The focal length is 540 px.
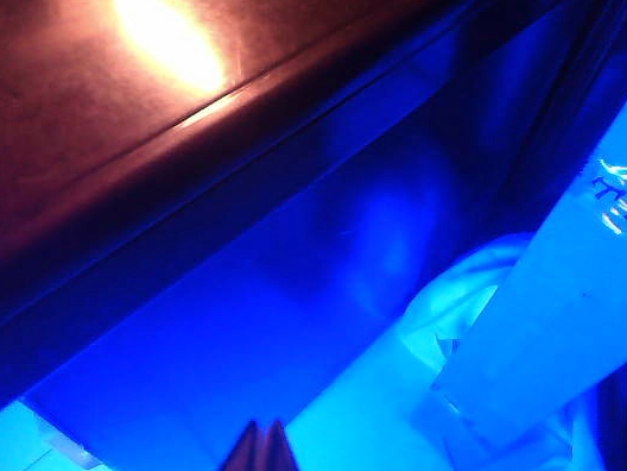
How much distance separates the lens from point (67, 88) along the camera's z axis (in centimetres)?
19.2

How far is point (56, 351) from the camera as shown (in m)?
0.185

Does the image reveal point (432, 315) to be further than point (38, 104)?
Yes

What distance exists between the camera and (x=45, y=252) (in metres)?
0.158

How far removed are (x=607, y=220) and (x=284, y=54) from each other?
0.938 feet

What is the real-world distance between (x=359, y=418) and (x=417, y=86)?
694 mm

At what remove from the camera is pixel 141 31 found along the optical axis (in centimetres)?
21.1

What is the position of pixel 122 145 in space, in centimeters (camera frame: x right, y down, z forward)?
(-6.3, -3.0, 17.8)

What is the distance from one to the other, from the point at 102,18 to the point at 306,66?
0.085 metres

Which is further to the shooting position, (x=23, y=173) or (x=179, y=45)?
(x=179, y=45)

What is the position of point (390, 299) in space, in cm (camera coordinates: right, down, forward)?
(10.9, 9.0, 76.7)

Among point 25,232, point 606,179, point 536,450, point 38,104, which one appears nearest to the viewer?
point 25,232

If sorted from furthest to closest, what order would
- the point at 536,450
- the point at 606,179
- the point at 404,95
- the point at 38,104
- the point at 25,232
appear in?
the point at 536,450, the point at 606,179, the point at 404,95, the point at 38,104, the point at 25,232

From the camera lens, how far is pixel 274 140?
0.662ft

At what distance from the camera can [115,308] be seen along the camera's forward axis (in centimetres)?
19.3

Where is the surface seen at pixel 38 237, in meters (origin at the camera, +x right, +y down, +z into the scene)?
(-0.080, 0.000, 0.158)

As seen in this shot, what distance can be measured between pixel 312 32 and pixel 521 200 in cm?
76.9

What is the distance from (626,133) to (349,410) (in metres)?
0.638

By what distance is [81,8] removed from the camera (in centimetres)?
21.8

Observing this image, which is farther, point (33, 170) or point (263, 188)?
point (263, 188)

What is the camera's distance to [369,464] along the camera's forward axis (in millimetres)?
815

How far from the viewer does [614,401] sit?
0.881 metres

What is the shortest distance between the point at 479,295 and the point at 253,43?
736 millimetres
